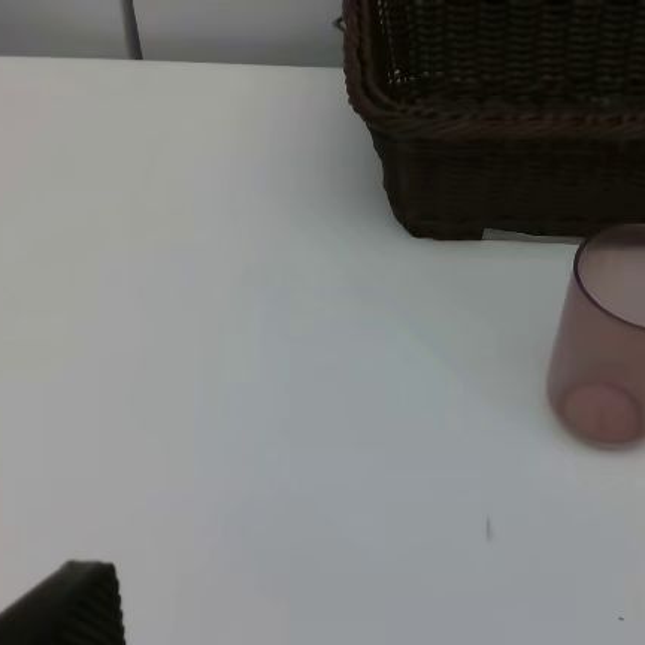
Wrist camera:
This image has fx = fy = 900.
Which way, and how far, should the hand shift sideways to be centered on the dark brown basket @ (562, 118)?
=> 83 mm to the right, approximately.
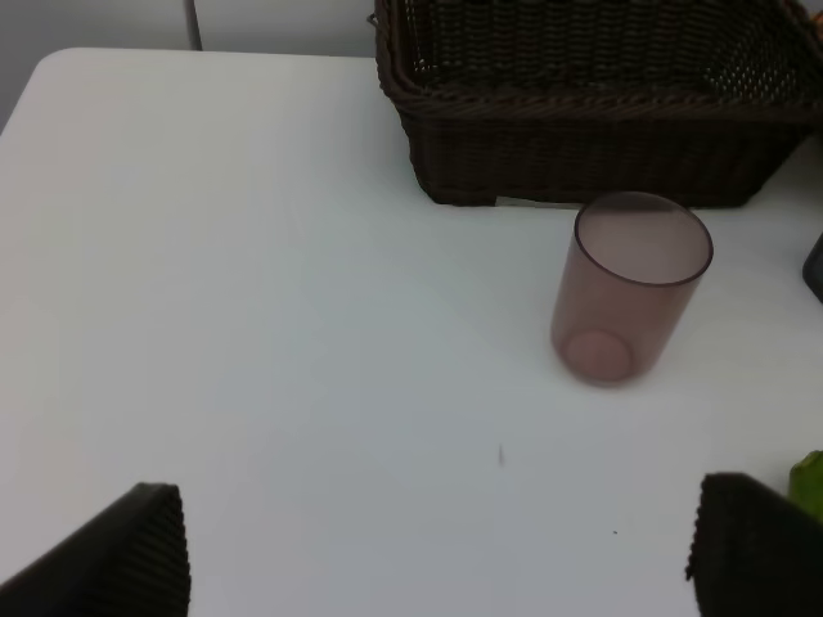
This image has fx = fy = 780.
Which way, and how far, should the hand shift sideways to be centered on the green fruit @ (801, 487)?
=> 187 mm to the right, approximately.
